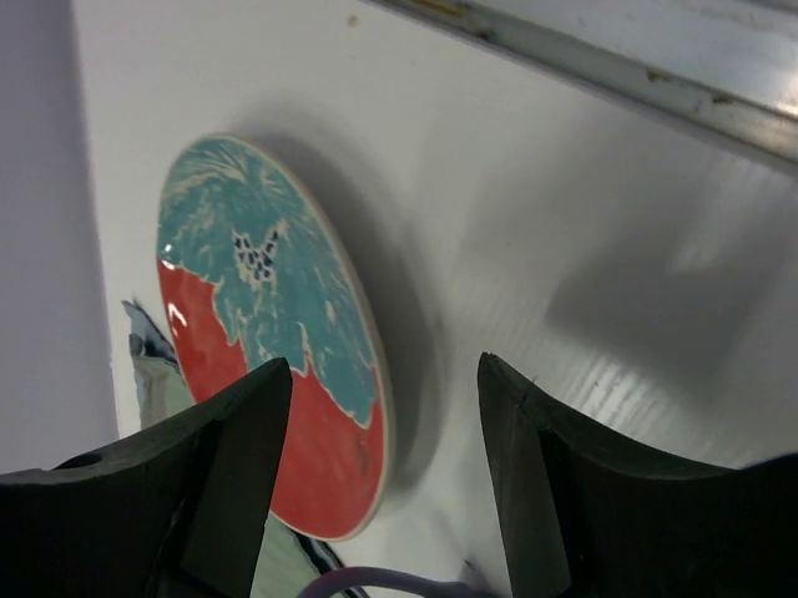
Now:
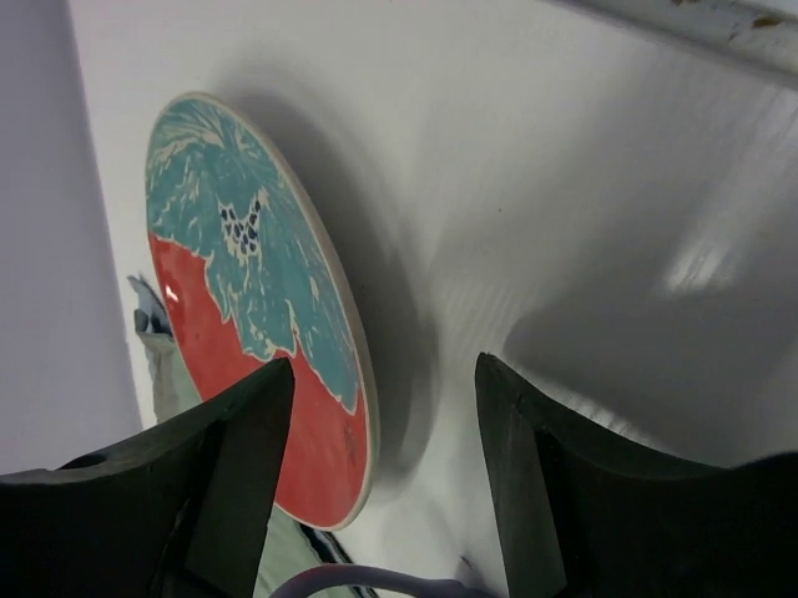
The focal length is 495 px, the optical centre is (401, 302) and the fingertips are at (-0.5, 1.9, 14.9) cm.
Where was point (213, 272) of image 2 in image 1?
[222, 296]
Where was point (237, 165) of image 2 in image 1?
[257, 198]
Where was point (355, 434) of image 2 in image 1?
[368, 447]
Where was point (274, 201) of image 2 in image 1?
[294, 231]
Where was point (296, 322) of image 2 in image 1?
[308, 343]
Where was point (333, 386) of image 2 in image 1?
[345, 403]
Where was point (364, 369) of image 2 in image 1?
[384, 385]
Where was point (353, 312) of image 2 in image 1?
[374, 333]
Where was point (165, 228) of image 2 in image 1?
[174, 255]
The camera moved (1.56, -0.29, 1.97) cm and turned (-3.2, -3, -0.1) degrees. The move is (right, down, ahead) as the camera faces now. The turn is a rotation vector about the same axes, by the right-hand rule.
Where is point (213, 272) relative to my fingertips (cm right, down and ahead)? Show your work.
In image 1: (222, 296)
Lens distortion: small
With the camera's turn undone = (222, 296) rotated by (3.2, 3, 0.1) degrees = (250, 268)
Shift in x = 250 - 213 = 37 px
Pixels from centre = 250 - 401 = -151 px
Depth = (focal length * move right - pixels from centre * move ahead) / shift = (495 * 1.56 - (-151) * 1.97) / 37 = (772.2 - (-297.47)) / 37 = 1069.67 / 37 = 28.9 cm
Right of the camera = (x - centre x) * depth / focal length = (213 - 401) * 28.9 / 495 = -11.0 cm
Down from the camera = (y - centre y) * depth / focal length = (272 - 302) * 28.9 / 495 = -1.8 cm
Offset = (right, down, depth) - fingertips = (-11.0, -1.8, 28.9) - (-0.5, 1.9, 14.9) = (-10.5, -3.7, 14.0) cm
Between the fingers? no
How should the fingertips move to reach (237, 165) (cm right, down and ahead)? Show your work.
In image 1: (257, 198)
Lens distortion: small
With the camera's turn undone = (257, 198) rotated by (3.2, 3, 0.1) degrees = (283, 170)
Shift in x = 283 - 237 = 46 px
Pixels from centre = 283 - 401 = -118 px
Depth = (focal length * move right - pixels from centre * move ahead) / shift = (495 * 1.56 - (-118) * 1.97) / 46 = (772.2 - (-232.46)) / 46 = 1004.66 / 46 = 21.8 cm
Right of the camera = (x - centre x) * depth / focal length = (237 - 401) * 21.8 / 495 = -7.2 cm
Down from the camera = (y - centre y) * depth / focal length = (165 - 302) * 21.8 / 495 = -6.0 cm
Offset = (right, down, depth) - fingertips = (-7.2, -6.0, 21.8) - (-0.5, 1.9, 14.9) = (-6.7, -7.9, 6.9) cm
Between the fingers? no
